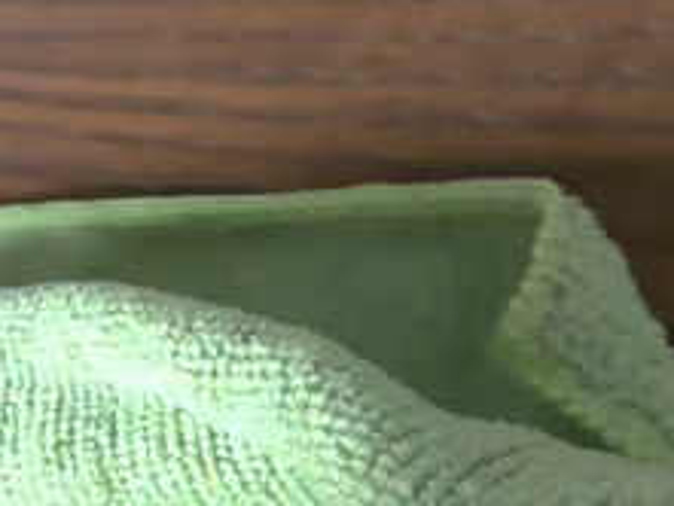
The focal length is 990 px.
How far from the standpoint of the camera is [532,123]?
0.475 feet

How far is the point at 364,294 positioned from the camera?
5.95 inches

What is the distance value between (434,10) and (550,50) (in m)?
0.021

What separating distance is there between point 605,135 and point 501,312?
0.029m

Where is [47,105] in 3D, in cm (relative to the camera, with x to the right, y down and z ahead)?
(-5.4, -2.8, 18.7)

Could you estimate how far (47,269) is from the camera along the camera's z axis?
179mm

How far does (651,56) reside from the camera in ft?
0.453

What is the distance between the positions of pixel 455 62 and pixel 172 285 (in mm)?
60

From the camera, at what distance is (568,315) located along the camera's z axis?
132 millimetres

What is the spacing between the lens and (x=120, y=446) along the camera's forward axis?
0.144 m

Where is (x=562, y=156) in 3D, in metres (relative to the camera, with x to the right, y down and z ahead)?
(0.033, -0.014, 0.142)

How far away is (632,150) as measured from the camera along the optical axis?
13.8 cm

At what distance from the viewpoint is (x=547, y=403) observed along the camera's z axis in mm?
134

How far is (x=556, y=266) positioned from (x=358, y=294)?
3.2 centimetres

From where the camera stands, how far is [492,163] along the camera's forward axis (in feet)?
0.481

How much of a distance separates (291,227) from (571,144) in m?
0.046

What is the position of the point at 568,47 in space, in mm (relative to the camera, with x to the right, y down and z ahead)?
(35, -31, 144)

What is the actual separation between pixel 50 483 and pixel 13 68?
0.273 ft
